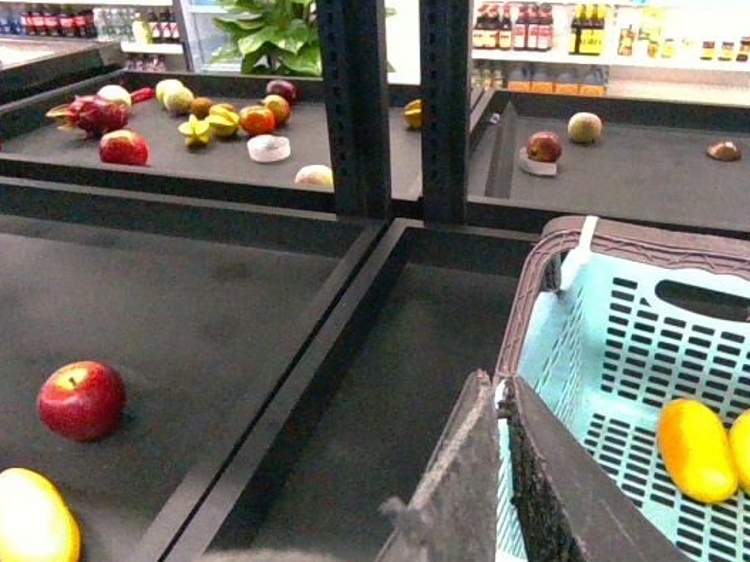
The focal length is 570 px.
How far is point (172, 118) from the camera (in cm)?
162.0
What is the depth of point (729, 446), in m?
0.545
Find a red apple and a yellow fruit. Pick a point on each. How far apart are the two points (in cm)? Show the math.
Red apple: at (80, 399), depth ≈ 59.3 cm
Yellow fruit: at (33, 527), depth ≈ 48.7 cm
Offset in the image plane ≈ 9.1 cm
Depth offset = 59.3 - 48.7 = 10.6 cm
Total distance = sqrt(offset in the image plane^2 + depth offset^2) = sqrt(9.1^2 + 10.6^2) = 14.0 cm
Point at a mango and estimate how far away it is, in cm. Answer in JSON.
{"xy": [695, 448], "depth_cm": 53.7}
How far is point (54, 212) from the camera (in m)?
1.048
